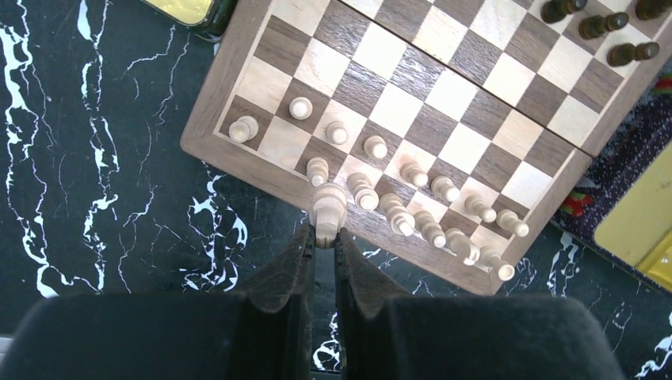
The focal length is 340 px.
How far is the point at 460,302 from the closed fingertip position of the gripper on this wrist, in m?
0.118

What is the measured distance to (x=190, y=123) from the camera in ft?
0.808

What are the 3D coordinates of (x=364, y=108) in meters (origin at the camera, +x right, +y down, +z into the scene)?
(0.025, -0.062, 0.248)

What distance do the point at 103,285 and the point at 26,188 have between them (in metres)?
0.102

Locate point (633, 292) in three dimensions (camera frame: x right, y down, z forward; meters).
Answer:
(0.299, 0.098, 0.333)

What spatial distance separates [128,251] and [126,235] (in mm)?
15

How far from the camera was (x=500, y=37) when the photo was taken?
23.9 centimetres

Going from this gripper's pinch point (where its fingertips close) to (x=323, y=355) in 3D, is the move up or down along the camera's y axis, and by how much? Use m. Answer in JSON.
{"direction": "down", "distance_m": 0.143}

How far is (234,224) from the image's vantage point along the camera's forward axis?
0.968ft

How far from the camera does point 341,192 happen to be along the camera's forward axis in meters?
0.163

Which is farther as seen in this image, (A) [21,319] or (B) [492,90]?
(A) [21,319]

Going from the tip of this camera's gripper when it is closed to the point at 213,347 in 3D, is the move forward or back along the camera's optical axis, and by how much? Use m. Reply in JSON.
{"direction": "back", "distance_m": 0.119}

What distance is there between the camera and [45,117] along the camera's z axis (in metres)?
0.264

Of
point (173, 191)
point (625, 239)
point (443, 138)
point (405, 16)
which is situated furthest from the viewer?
point (625, 239)

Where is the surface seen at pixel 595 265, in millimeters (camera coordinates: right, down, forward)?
(253, 69, 322)

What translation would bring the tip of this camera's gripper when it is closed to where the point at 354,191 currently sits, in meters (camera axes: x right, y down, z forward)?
(0.019, -0.019, 0.081)

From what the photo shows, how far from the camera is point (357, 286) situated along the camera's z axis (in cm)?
8.1

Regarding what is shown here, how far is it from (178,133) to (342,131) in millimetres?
137

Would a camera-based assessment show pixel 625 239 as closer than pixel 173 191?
No

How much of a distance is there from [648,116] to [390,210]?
0.212 meters

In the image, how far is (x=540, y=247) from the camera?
315 millimetres

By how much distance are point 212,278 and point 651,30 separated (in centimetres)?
39.2

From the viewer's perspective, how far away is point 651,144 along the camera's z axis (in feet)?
0.796

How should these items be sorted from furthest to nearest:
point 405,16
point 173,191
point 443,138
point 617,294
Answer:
1. point 617,294
2. point 173,191
3. point 443,138
4. point 405,16

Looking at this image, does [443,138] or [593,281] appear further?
[593,281]

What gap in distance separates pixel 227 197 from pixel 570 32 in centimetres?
28.7

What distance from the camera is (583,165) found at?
0.267 m
